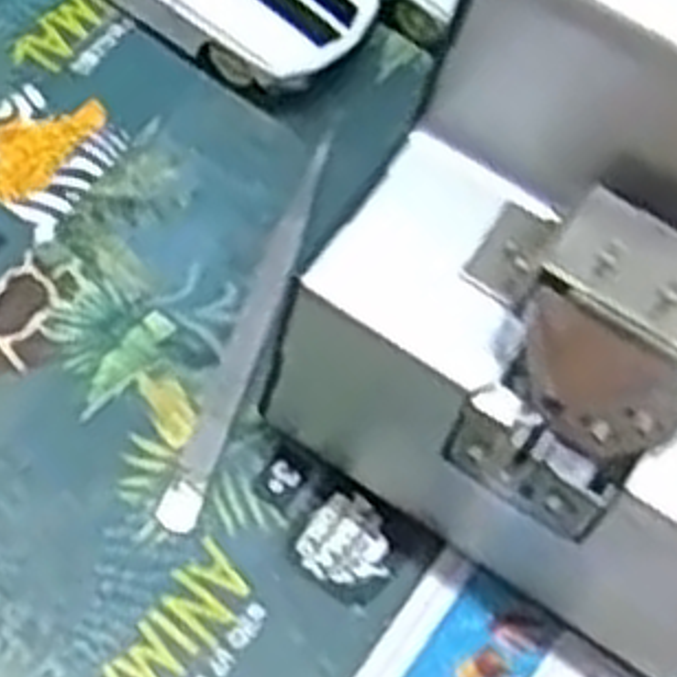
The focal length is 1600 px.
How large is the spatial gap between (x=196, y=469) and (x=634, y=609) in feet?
0.378

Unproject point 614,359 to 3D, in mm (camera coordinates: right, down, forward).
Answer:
(58, 4, 350)

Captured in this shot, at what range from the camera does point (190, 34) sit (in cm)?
47.5

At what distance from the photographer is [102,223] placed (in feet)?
1.491

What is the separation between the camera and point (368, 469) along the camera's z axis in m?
0.430

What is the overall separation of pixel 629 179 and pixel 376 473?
10.8cm

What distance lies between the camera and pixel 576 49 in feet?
1.265

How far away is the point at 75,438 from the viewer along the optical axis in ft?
1.391

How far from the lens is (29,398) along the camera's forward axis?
0.428 meters

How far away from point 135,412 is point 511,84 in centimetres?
13.2

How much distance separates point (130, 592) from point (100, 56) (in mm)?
169

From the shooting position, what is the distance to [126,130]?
470mm

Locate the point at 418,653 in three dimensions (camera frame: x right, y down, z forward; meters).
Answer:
(0.019, 0.078, 0.413)

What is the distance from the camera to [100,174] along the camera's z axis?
0.462m

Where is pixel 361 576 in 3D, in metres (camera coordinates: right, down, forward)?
(0.005, 0.061, 0.419)

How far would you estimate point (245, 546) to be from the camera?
1.370 feet

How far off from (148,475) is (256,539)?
0.106 ft
